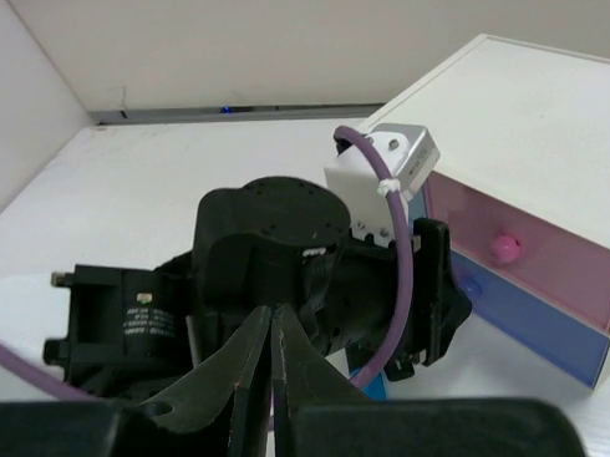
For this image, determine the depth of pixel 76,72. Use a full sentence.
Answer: The z-distance from the camera to pixel 76,72 is 895 mm.
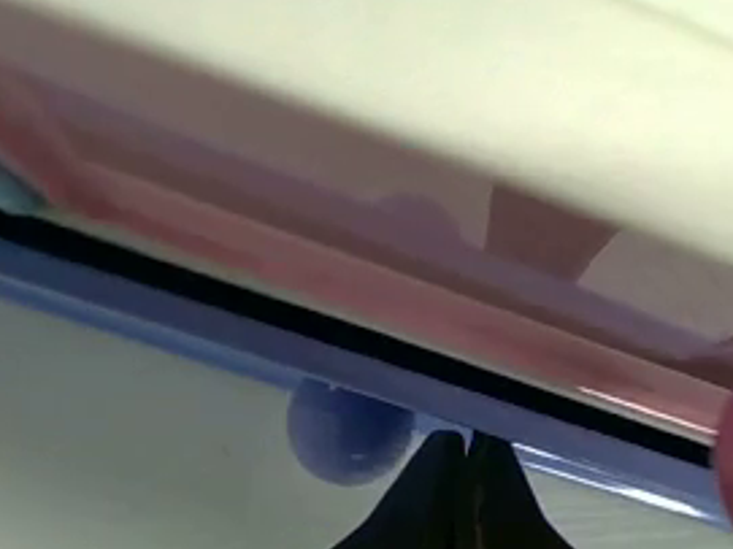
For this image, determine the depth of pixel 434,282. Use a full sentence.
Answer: The z-distance from the camera to pixel 434,282 is 110 mm.
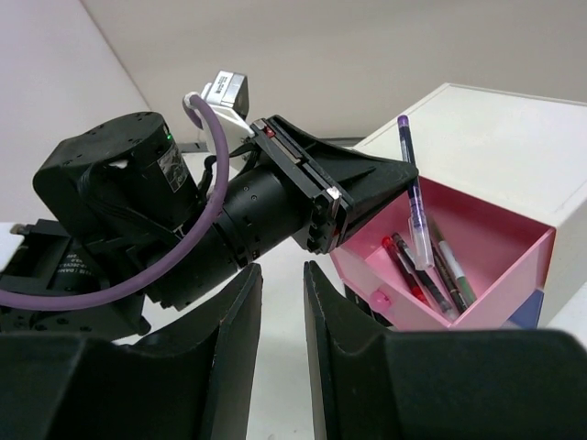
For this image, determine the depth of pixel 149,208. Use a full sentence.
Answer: The z-distance from the camera to pixel 149,208 is 190 mm.
